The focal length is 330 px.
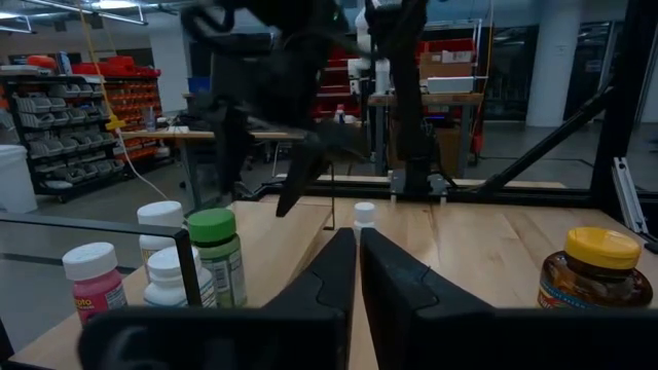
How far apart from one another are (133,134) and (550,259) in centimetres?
292.0

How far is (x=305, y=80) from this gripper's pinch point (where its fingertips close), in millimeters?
220

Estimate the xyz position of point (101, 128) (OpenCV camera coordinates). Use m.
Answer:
(-2.658, -0.687, 3.809)

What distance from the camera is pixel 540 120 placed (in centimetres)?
482.2

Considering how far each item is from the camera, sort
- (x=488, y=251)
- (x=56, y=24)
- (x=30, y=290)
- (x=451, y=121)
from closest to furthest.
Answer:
(x=488, y=251)
(x=30, y=290)
(x=451, y=121)
(x=56, y=24)

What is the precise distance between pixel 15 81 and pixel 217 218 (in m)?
4.344

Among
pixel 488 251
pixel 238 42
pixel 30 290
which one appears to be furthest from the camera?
pixel 30 290

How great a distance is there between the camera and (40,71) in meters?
3.377

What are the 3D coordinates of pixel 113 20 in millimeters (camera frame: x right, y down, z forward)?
(-3108, -2405, 4698)

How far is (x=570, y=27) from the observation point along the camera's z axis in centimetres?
442.7

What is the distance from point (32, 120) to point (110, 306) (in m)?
4.117

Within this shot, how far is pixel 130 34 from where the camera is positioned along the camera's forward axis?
4.785 m

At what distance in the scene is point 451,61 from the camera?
8.807ft

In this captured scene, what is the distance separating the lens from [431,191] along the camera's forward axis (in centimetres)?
75.8

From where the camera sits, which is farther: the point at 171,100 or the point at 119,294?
the point at 171,100

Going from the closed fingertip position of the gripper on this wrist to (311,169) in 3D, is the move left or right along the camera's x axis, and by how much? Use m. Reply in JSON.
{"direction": "left", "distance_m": 0.029}

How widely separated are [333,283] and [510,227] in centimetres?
63.8

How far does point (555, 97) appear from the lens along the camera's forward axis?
468.1 cm

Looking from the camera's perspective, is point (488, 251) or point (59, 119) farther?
point (59, 119)

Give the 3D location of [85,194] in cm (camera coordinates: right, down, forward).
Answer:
(-264.1, 6.8, 354.5)

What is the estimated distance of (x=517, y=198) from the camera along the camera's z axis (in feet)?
2.363

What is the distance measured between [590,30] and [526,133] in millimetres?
1513

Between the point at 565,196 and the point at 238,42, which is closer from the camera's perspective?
the point at 238,42

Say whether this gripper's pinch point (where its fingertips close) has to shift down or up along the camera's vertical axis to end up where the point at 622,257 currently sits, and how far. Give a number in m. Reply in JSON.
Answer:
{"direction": "down", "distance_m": 0.033}

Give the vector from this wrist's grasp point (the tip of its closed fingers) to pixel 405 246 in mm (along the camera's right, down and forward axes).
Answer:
(113, 77, 443)

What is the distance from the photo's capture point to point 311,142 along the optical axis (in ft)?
0.948

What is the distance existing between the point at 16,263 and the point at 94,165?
1.733 meters
